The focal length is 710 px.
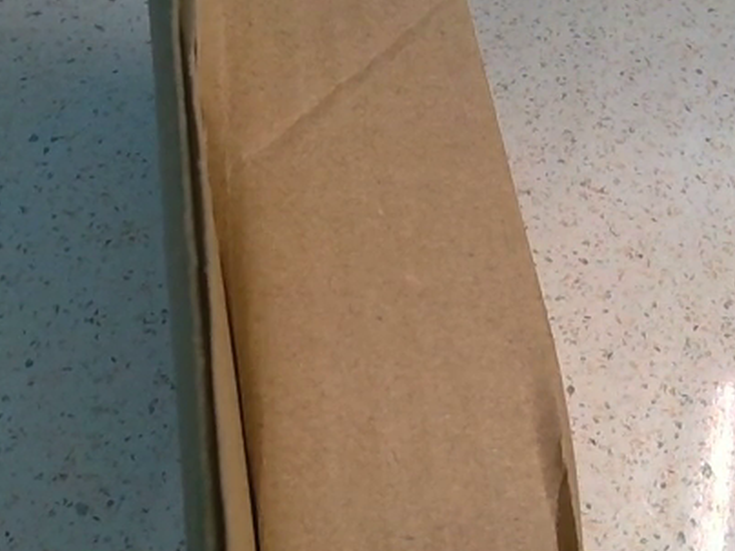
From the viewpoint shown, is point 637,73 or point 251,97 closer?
point 251,97

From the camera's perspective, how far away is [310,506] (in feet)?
0.238

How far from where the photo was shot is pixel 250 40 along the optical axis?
0.104m

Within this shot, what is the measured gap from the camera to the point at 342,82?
0.103 meters

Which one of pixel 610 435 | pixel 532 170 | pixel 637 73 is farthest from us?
pixel 637 73

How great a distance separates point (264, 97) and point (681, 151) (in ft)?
0.994

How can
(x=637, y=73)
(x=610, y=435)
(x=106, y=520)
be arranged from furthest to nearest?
(x=637, y=73)
(x=610, y=435)
(x=106, y=520)

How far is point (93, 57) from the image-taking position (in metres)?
0.358

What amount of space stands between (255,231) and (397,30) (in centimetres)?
4.3

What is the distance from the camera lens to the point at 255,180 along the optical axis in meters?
0.091

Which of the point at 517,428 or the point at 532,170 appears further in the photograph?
the point at 532,170

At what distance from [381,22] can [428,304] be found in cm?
4.8

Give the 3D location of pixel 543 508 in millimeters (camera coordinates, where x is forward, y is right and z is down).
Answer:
(77, 20, 26)

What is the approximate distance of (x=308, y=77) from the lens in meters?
0.102

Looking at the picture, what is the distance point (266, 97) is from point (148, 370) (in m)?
0.206

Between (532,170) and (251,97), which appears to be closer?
(251,97)

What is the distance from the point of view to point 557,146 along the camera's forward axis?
0.345 m

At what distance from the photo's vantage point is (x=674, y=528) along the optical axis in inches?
10.15

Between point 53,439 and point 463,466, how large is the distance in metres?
0.232

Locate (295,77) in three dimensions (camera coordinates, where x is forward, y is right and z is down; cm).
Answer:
(10.2, -1.0, -2.7)

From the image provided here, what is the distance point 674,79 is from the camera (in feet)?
1.215

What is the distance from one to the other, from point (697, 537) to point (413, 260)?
9.05 inches

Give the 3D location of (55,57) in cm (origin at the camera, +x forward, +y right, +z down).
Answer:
(35.7, -14.9, -10.4)
